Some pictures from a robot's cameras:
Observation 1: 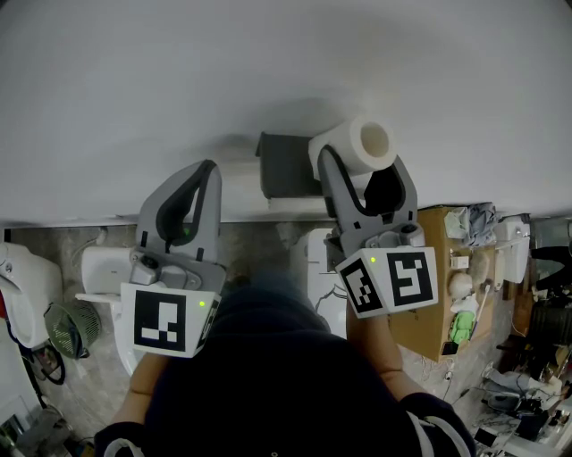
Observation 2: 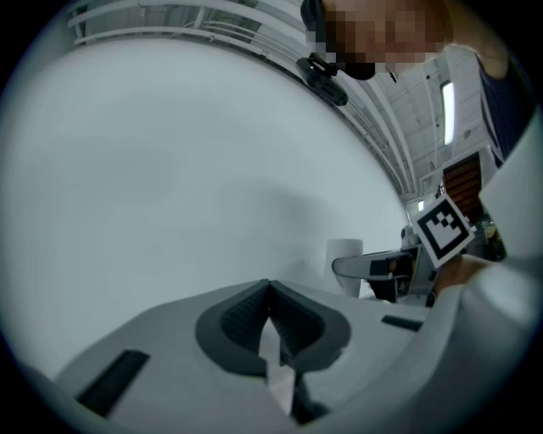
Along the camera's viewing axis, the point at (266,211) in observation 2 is 8.6 inches out.
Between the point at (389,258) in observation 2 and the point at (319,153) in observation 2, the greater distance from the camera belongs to the point at (319,153) in observation 2.
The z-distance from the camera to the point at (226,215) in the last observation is 7.0 inches.
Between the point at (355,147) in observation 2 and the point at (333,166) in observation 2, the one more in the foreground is the point at (333,166) in observation 2.
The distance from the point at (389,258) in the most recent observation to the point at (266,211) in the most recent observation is 7.5 inches.
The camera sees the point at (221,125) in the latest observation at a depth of 8.6 inches.
